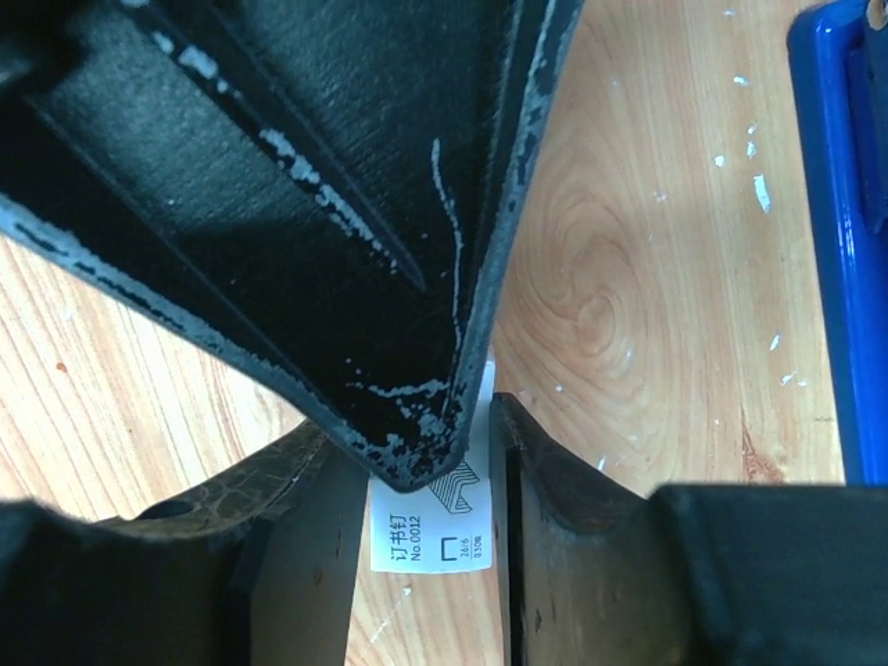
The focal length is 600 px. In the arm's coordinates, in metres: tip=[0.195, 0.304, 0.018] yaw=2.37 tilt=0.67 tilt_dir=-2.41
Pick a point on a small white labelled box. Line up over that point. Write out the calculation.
Small white labelled box: at (430, 521)
Where the gripper would land: (429, 396)
Offset right in the image ≈ 0.000 m
Offset up in the image ≈ -0.027 m
Image right, in the arm's axes = (cos(yaw), sin(yaw)) = (cos(2.37), sin(2.37)) = (-0.717, 0.697)
Image up, in the arm's axes = (-sin(yaw), cos(yaw)) = (-0.697, -0.717)
Move = offset right · image right + offset up · image up = 0.000 · (-0.717, 0.697) + (-0.027) · (-0.697, -0.717) = (0.019, 0.019) m
Target = tip + move = (0.195, 0.304) + (0.019, 0.019) = (0.214, 0.323) m
Length of the move = √(0.019² + 0.019²) = 0.027 m
Lined up before moving (within 0.02 m)? 0.027 ≥ 0.02, so no
